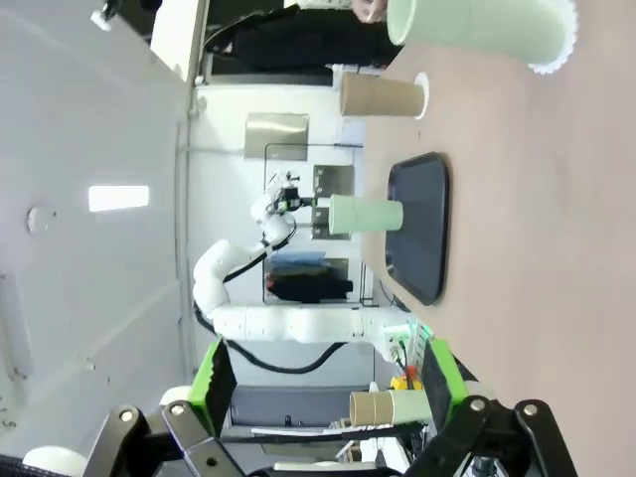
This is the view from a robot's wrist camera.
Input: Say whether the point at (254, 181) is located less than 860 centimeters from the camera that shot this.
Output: Yes.
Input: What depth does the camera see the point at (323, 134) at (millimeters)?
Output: Estimated at 4371 millimeters.
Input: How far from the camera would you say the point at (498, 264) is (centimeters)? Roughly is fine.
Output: The point at (498, 264) sits about 40 centimeters away.
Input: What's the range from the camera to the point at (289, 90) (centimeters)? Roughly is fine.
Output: Estimated at 430 centimeters.
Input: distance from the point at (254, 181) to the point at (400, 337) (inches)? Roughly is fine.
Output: They're about 142 inches apart.
